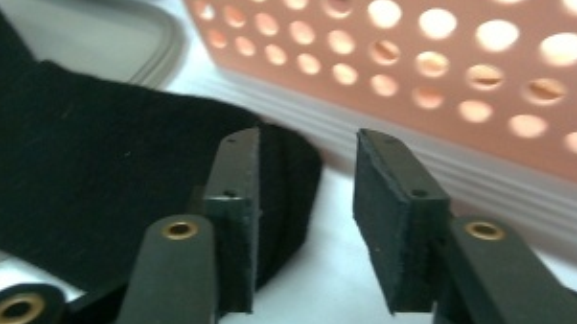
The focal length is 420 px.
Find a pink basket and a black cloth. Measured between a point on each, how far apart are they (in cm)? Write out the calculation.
Pink basket: pixel (493, 35), depth ~ 10.5 cm
Black cloth: pixel (45, 156), depth ~ 17.9 cm
Difference in the image plane ~ 15.8 cm
Depth difference = 17.9 - 10.5 = 7.4 cm
Straight-line distance = sqrt(difference in the image plane**2 + depth difference**2) = sqrt(15.8**2 + 7.4**2) = 17.4 cm
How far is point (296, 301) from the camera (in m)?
0.13
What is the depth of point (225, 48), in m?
0.18
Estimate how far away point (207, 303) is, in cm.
5.4
